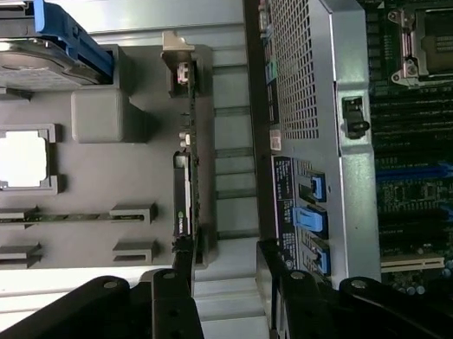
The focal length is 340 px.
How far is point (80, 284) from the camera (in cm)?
33.1
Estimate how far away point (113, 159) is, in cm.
32.2
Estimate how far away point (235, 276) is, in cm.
33.3
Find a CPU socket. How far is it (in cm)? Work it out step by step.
Location: (442, 34)
Edges: (436, 2), (439, 84)
Size in the image = sqrt((439 - 436)^2 + (84 - 2)^2) = 82 px
Physical size ≈ 7.4 cm
Distance from the camera = focal length * physical size / size in the image = 340 * 7.4 / 82 = 30.7 cm
